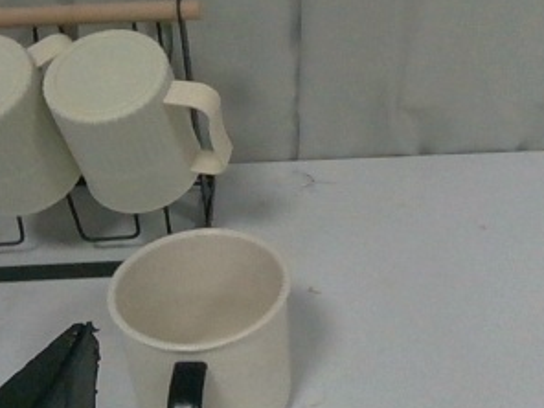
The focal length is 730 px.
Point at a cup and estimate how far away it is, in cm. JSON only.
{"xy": [199, 300], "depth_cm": 44.3}
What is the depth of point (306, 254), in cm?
53.5
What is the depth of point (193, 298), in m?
0.441
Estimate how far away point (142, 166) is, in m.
0.452
